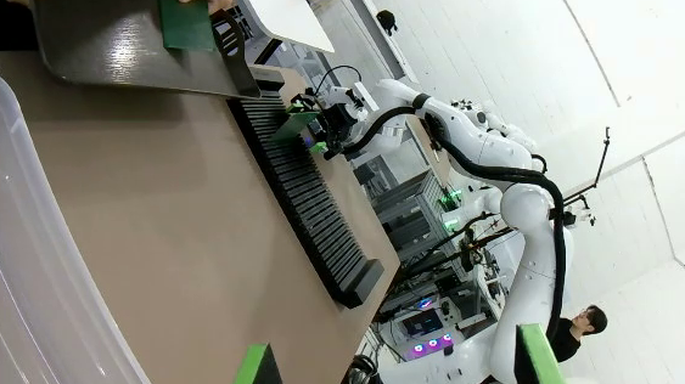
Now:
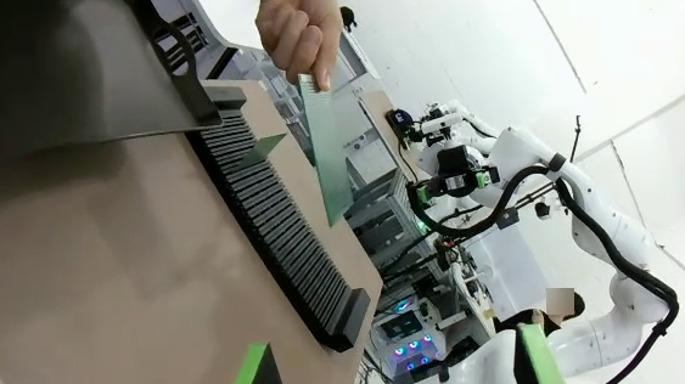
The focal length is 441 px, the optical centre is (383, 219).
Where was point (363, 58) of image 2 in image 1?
[401, 62]
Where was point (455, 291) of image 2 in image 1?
[478, 293]
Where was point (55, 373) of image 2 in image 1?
[103, 269]
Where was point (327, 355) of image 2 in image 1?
[339, 311]
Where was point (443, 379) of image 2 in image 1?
[447, 353]
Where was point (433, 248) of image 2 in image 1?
[458, 248]
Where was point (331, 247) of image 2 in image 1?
[352, 220]
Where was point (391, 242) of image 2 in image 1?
[418, 241]
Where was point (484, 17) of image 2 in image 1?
[522, 28]
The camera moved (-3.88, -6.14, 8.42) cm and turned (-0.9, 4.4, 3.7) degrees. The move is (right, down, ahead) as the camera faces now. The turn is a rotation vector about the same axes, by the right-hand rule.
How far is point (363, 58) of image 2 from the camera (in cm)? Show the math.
Same point in image 1: (401, 62)
Lens distortion: too large to triangulate
Depth ≈ 338.7 cm
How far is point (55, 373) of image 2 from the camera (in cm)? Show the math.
Same point in image 1: (103, 269)
Lens distortion: too large to triangulate
Depth ≈ 26.9 cm
